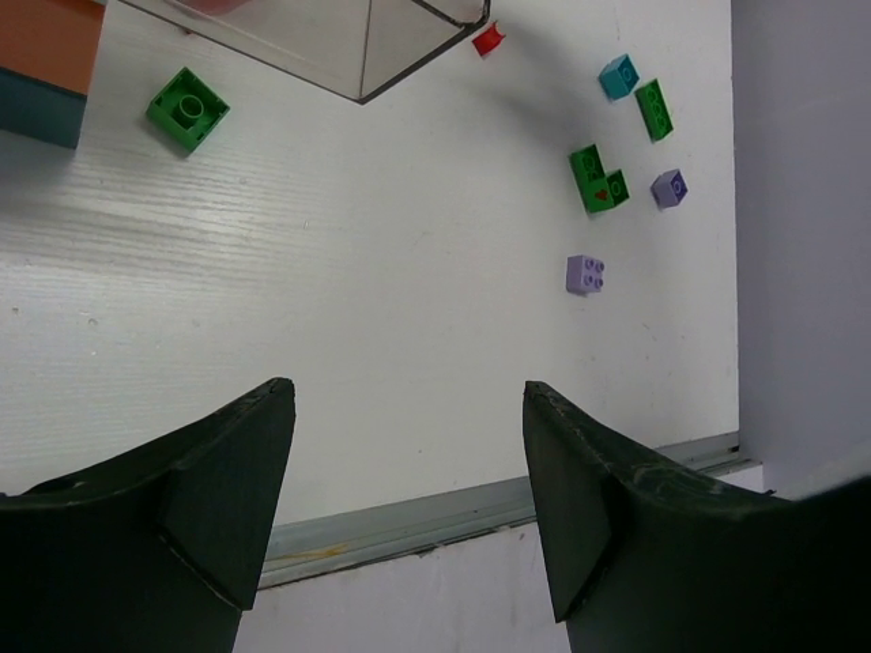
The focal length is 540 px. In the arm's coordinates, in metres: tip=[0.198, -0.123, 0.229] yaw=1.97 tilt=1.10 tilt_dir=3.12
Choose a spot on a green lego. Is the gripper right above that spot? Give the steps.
Green lego: pixel (185, 109)
Spot straight below the gripper: (192, 377)
Gap right in the picture: about -0.012 m
Gap up in the picture: about 0.158 m
Picture right, in the arm's axes = (cos(yaw), sin(yaw)) = (cos(1.97), sin(1.97)) = (-0.389, 0.921)
Picture up, in the arm's axes = (-sin(yaw), cos(yaw)) = (-0.921, -0.389)
Move = gap right * picture right + gap up * picture up = -0.012 * (-0.389, 0.921) + 0.158 * (-0.921, -0.389) = (-0.141, -0.073) m
New position = tip + move = (0.198, -0.123) + (-0.141, -0.073) = (0.057, -0.196) m
Length of the move = sqrt((-0.141)^2 + (-0.073)^2) = 0.159 m
Lined up (within 0.02 m)? 0.159 >= 0.02, so no
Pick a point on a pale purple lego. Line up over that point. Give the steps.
Pale purple lego: pixel (585, 271)
Spot straight below the gripper: (192, 377)
Gap right in the picture: about 0.351 m
Gap up in the picture: about 0.099 m
Picture right, in the arm's axes = (cos(yaw), sin(yaw)) = (cos(1.97), sin(1.97)) = (-0.389, 0.921)
Picture up, in the arm's axes = (-sin(yaw), cos(yaw)) = (-0.921, -0.389)
Move = gap right * picture right + gap up * picture up = 0.351 * (-0.389, 0.921) + 0.099 * (-0.921, -0.389) = (-0.228, 0.285) m
New position = tip + move = (0.198, -0.123) + (-0.228, 0.285) = (-0.030, 0.162) m
Length of the move = sqrt((-0.228)^2 + 0.285^2) = 0.365 m
Already lined up (within 0.02 m)? 0.365 >= 0.02, so no
